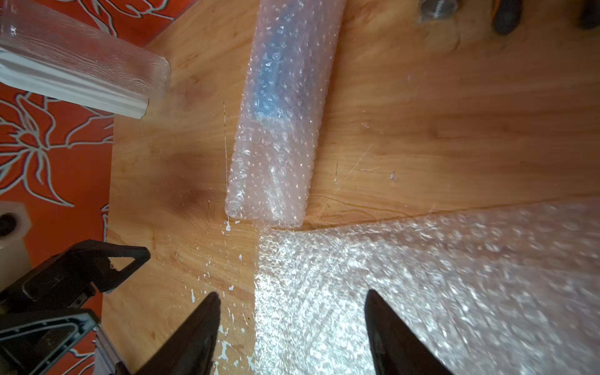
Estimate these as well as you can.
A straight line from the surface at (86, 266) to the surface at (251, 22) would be 14.2 inches long.
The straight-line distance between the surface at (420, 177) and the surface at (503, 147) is 2.0 inches.
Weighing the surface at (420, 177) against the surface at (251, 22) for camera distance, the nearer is the surface at (420, 177).
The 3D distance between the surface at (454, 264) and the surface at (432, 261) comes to 0.5 inches.
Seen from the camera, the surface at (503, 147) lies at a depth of 5.5 inches.
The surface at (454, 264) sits 5.8 inches from the camera.
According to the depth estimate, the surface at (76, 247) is 9.9 inches from the camera.
